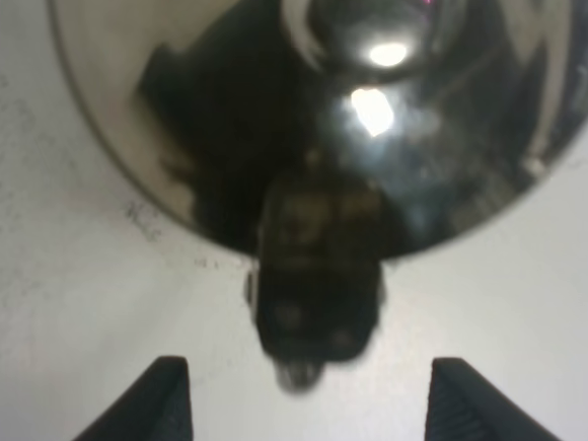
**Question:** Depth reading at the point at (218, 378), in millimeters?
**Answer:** The camera is 189 mm from the point at (218, 378).

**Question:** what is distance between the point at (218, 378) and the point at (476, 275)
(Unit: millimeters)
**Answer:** Roughly 85 mm.

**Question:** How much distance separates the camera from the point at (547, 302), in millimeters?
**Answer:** Estimated at 188 mm.

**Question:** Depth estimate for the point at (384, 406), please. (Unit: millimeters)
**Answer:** It's roughly 194 mm from the lens.

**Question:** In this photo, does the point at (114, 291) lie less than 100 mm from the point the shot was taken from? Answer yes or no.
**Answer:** no

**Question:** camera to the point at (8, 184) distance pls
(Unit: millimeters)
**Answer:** It's roughly 172 mm from the lens.

